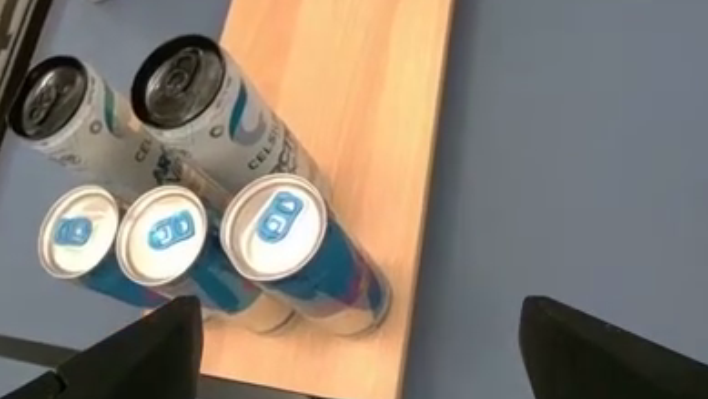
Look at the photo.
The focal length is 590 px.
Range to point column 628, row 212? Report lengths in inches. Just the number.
15.2
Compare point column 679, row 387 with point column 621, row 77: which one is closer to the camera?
point column 679, row 387
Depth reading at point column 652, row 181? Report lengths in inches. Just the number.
15.4
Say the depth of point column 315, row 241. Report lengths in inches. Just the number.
9.9
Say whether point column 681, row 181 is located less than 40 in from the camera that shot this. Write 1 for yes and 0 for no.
1
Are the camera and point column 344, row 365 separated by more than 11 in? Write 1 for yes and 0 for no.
1
